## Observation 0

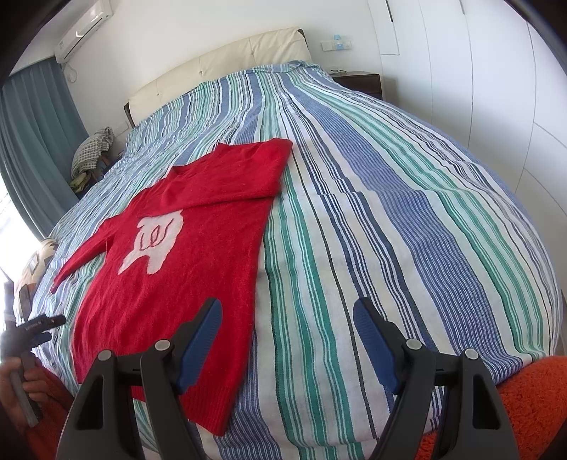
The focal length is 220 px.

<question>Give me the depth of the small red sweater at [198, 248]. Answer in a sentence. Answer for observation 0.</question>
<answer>The camera's distance to the small red sweater at [198, 248] comes out to 244 mm.</answer>
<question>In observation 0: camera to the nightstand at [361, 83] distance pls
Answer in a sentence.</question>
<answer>Relative to the camera, the nightstand at [361, 83] sits at a depth of 1210 mm.</answer>
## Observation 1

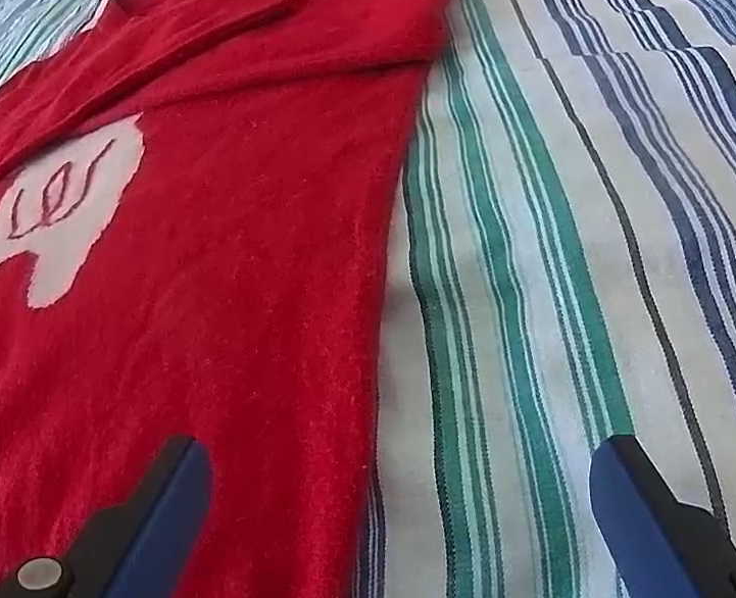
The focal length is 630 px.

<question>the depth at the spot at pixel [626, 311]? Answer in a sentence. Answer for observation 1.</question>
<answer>The spot at pixel [626, 311] appears at a camera distance of 149 mm.</answer>
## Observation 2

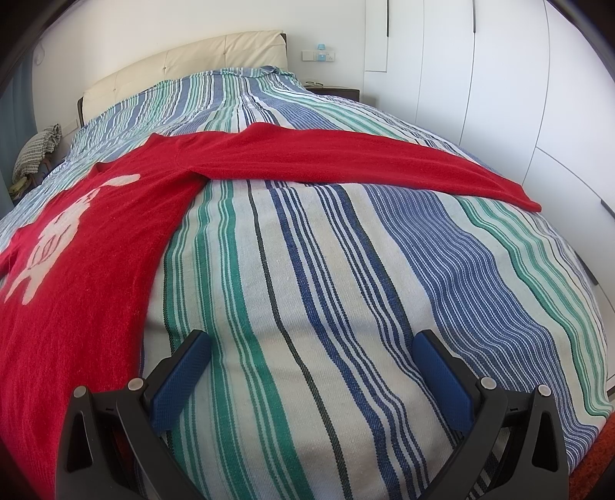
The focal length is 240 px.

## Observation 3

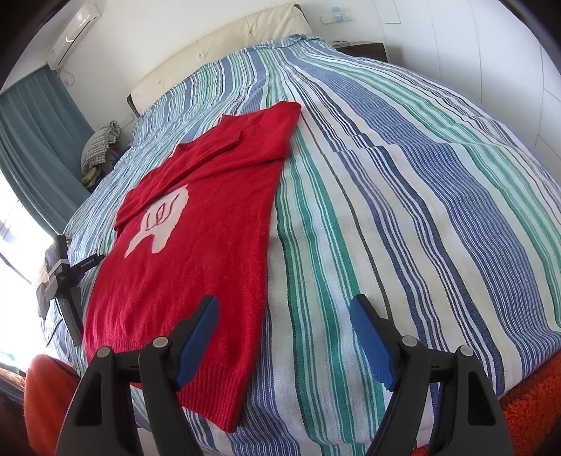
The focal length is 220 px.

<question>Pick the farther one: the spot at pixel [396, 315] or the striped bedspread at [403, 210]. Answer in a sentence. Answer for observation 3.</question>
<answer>When the spot at pixel [396, 315] and the striped bedspread at [403, 210] are compared by camera distance, the farther is the striped bedspread at [403, 210].</answer>
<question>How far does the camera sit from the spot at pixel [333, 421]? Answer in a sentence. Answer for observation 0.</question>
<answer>The depth of the spot at pixel [333, 421] is 109 mm.</answer>
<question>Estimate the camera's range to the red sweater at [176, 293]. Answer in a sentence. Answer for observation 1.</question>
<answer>Looking through the camera, the red sweater at [176, 293] is about 204 mm away.</answer>
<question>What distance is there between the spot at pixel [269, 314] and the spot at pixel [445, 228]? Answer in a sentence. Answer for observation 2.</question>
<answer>The distance separating the spot at pixel [269, 314] and the spot at pixel [445, 228] is roughly 117 mm.</answer>
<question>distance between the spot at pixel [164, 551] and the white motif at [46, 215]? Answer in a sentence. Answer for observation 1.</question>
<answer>The straight-line distance between the spot at pixel [164, 551] and the white motif at [46, 215] is 249 mm.</answer>
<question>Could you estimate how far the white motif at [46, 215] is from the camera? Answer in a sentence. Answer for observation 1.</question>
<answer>The depth of the white motif at [46, 215] is 285 mm.</answer>
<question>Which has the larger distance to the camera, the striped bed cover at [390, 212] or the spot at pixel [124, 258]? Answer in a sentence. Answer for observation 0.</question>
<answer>Between the striped bed cover at [390, 212] and the spot at pixel [124, 258], the greater distance from the camera belongs to the spot at pixel [124, 258].</answer>
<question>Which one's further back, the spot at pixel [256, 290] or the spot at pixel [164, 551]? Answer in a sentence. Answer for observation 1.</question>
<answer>Measured from the camera, the farther of the spot at pixel [256, 290] and the spot at pixel [164, 551] is the spot at pixel [256, 290].</answer>
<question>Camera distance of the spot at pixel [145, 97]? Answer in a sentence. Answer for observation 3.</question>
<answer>From where the picture was taken, the spot at pixel [145, 97] is about 1327 mm away.</answer>
